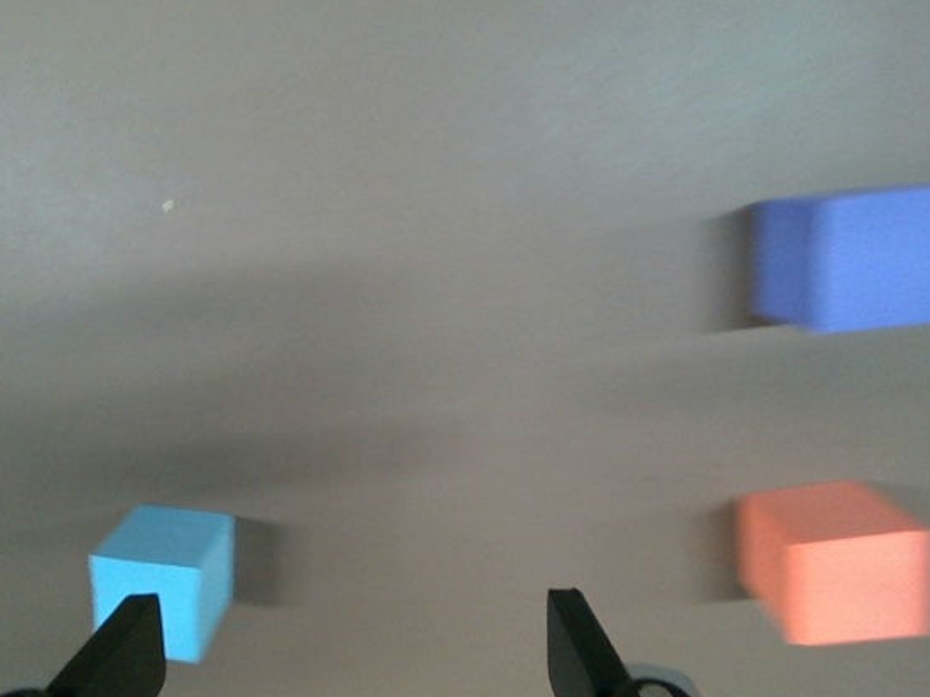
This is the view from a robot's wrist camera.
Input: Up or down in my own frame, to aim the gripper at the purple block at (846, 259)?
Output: In the gripper's frame, the vertical direction toward the purple block at (846, 259) is up.
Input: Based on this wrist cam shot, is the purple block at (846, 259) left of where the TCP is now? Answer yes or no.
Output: no
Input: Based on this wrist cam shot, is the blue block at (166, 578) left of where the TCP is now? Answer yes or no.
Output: yes
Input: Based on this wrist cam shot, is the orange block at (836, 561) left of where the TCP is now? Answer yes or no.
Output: no
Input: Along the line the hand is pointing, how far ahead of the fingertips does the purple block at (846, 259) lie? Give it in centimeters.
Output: 13 centimeters in the pointing direction.
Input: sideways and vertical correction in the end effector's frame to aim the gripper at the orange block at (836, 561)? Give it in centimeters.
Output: It's 23 centimeters right and 5 centimeters down in the gripper's frame.
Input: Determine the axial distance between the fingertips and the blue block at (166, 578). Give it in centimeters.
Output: Close to 16 centimeters.
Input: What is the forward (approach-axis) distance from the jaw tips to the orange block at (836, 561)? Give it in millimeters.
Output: 148 millimeters forward.
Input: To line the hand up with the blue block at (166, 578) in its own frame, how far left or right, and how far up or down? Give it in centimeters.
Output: To center the blue block at (166, 578) on the tool axis, the gripper moves 11 centimeters left and 7 centimeters down.
